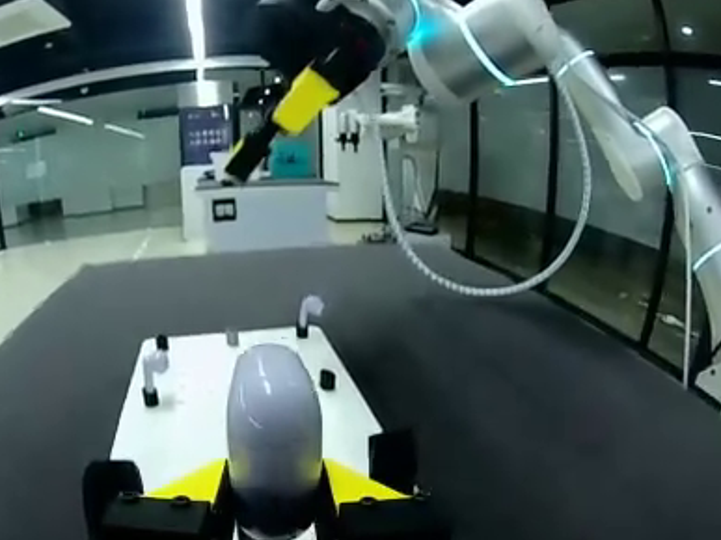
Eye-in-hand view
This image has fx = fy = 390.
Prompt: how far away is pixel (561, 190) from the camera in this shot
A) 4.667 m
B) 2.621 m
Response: B

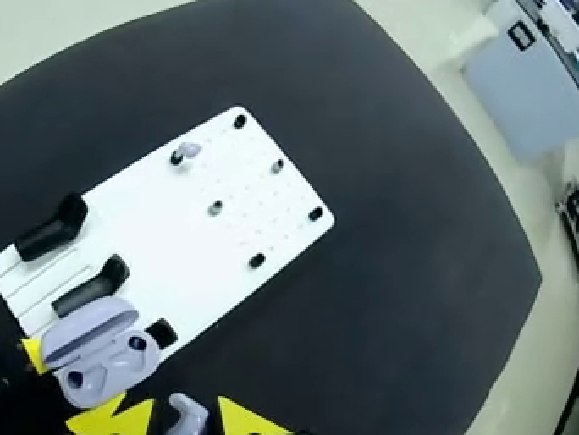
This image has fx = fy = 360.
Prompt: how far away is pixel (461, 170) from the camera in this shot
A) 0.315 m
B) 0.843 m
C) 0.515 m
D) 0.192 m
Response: C

